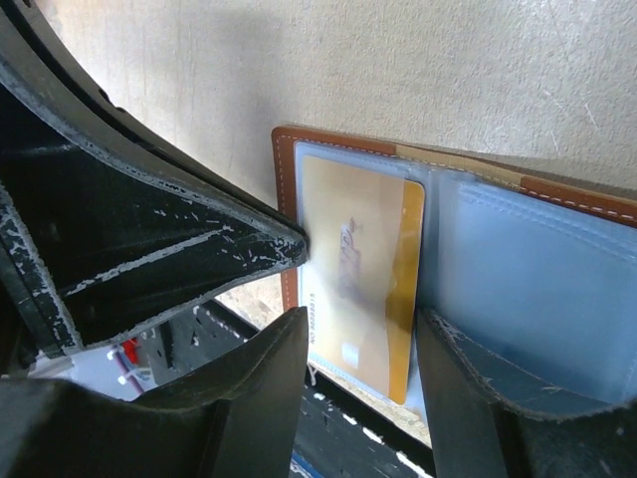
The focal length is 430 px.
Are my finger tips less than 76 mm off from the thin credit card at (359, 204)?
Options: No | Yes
Yes
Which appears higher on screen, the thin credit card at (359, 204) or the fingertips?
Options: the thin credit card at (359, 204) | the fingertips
the thin credit card at (359, 204)
